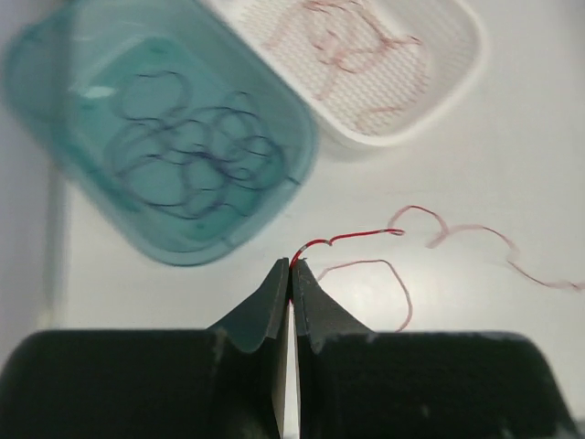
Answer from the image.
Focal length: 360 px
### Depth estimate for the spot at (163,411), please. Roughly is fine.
0.03 m

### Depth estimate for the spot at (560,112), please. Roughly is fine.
0.52 m

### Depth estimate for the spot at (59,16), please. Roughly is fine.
0.44 m

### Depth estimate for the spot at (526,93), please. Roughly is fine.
0.52 m

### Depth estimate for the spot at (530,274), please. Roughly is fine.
0.47 m

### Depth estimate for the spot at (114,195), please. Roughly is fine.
0.45 m

